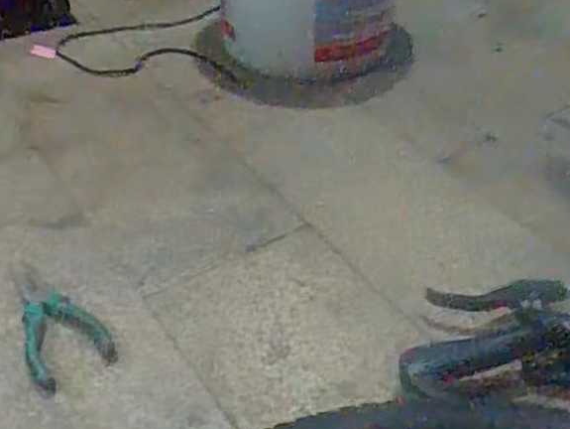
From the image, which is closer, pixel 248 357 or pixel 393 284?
pixel 248 357

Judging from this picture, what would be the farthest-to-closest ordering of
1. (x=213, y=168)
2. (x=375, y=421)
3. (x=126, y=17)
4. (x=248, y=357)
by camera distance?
(x=126, y=17) → (x=213, y=168) → (x=248, y=357) → (x=375, y=421)

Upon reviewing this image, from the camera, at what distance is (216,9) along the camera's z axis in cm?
116.6

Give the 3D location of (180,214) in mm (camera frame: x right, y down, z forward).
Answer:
(-116, -1, 774)

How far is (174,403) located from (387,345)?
19.7cm

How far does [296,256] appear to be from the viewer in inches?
28.32

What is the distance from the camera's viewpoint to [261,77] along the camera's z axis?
1.008 metres

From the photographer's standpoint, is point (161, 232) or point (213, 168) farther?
point (213, 168)

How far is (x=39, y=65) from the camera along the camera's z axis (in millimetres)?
965

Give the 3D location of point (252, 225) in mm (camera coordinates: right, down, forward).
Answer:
(-36, 12, 755)

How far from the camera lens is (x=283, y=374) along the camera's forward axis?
0.614 metres

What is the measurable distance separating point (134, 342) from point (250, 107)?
0.427m

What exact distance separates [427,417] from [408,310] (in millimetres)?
185

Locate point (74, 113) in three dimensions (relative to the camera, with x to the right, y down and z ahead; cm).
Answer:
(-27.1, -13.0, 89.8)

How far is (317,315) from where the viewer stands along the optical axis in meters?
0.667

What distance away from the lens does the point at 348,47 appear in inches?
41.25

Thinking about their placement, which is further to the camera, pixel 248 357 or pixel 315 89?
pixel 315 89

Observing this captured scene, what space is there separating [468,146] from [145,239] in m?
0.437

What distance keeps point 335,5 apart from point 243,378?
0.594 meters

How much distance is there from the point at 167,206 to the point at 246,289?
158mm

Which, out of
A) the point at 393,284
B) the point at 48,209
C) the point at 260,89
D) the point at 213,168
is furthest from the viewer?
the point at 260,89

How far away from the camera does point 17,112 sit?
2.987 ft

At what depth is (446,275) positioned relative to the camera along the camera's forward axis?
2.328 ft
